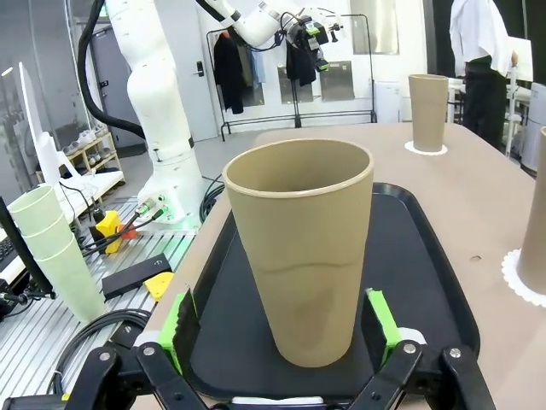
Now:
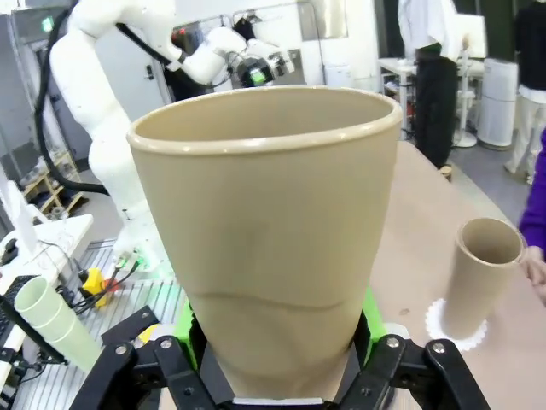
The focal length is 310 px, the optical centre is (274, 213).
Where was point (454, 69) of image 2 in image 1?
[503, 85]
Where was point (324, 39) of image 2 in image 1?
[375, 54]
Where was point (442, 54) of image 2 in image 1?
[492, 67]
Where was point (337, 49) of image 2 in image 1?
[387, 65]
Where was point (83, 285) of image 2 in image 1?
[96, 225]
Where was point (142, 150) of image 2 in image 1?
moved
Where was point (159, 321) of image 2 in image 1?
[173, 270]
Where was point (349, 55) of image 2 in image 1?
[399, 72]
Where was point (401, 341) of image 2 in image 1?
on the gripper
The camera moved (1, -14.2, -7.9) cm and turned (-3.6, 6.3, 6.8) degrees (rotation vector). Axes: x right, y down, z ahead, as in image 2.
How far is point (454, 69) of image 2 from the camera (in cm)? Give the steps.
In image 1: (503, 85)
Lens distortion: too large to triangulate
Estimated depth: about 173.3 cm
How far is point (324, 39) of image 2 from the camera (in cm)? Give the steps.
In image 1: (375, 54)
Lens distortion: too large to triangulate
Estimated depth: about 347.6 cm
